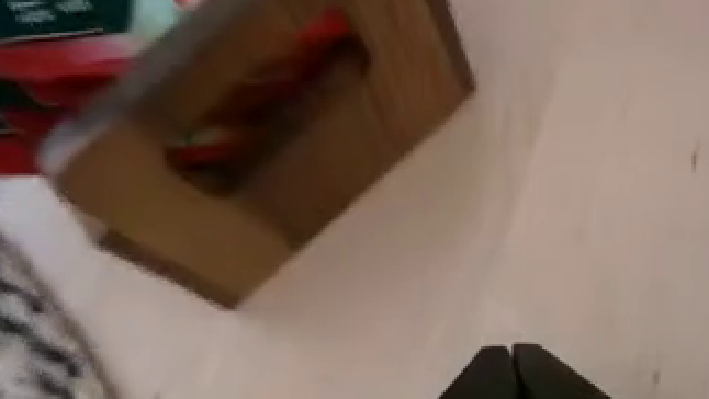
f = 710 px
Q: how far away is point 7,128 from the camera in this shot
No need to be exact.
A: About 12 centimeters.
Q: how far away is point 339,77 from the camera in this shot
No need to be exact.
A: About 14 centimeters.
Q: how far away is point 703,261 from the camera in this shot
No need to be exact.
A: About 14 centimeters.
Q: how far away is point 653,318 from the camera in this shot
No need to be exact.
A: About 13 centimeters.
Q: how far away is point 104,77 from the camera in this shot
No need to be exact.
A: About 12 centimeters.
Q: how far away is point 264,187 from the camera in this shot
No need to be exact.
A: About 15 centimeters.
